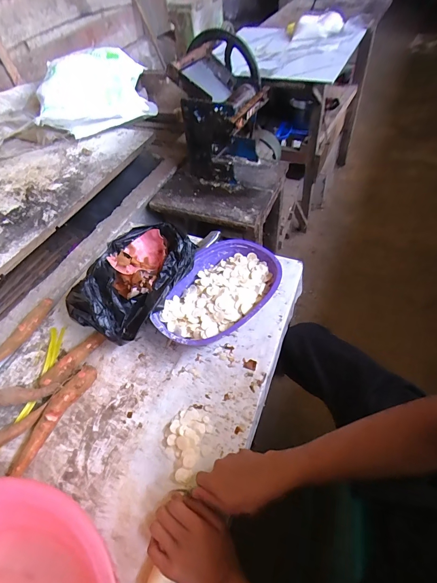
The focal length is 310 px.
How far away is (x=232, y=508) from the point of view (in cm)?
41.8

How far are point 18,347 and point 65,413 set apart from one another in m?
0.219

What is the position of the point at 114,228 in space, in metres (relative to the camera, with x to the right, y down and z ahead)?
(-0.314, -0.190, 0.933)

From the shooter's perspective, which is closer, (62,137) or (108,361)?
(108,361)

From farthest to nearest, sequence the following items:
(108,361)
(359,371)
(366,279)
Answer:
(366,279), (108,361), (359,371)

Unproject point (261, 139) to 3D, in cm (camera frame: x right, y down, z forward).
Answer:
(16.8, -59.8, 121.9)

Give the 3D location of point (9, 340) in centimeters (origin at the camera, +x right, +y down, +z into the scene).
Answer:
(-45.7, 10.7, 67.7)

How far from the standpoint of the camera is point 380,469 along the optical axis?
14.27 inches

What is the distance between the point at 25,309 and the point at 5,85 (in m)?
1.423

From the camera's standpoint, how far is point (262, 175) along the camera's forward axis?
1017 mm

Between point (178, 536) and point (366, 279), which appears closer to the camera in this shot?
point (178, 536)

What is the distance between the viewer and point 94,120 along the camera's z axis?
4.005 ft

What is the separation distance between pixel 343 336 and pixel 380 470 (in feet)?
3.447

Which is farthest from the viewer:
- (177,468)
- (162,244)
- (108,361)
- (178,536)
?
(162,244)

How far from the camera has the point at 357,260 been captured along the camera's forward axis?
5.099ft

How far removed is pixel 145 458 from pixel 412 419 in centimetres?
41.3

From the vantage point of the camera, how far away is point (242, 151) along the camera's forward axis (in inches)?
40.59

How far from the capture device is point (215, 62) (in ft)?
2.915

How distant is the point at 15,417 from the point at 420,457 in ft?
2.230

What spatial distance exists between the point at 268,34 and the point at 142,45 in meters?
1.740

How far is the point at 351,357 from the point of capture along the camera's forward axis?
0.639 m

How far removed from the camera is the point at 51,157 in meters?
1.208

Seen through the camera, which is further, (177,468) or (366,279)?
(366,279)
